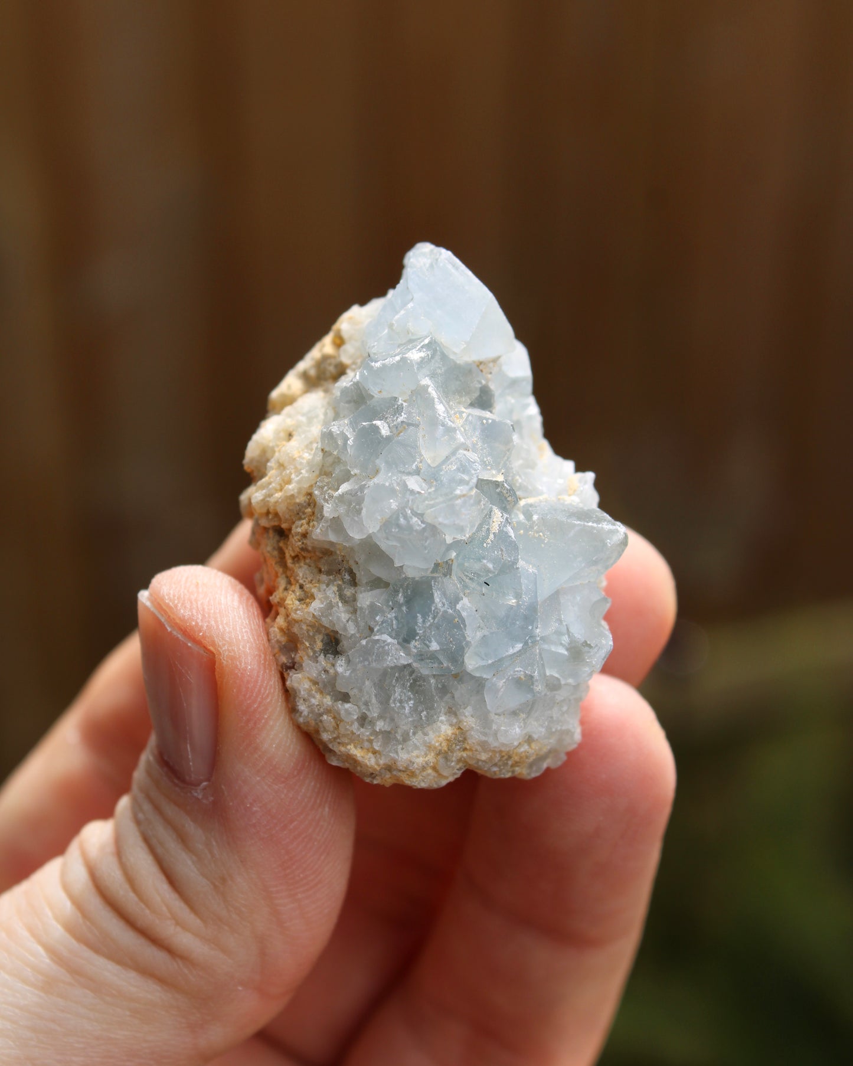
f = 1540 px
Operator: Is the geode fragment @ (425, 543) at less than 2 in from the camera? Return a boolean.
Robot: false
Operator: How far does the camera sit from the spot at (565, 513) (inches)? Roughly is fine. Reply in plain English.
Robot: Roughly 5 in from the viewpoint.
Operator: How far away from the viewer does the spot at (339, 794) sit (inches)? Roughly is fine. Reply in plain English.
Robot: Roughly 5 in from the viewpoint.
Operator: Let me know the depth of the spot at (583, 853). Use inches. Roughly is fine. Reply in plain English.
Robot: The depth is 6 in.
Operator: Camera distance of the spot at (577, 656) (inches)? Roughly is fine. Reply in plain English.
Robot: Roughly 5 in.
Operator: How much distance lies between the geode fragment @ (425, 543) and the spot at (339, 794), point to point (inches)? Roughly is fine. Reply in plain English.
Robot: It comes to 1 in.
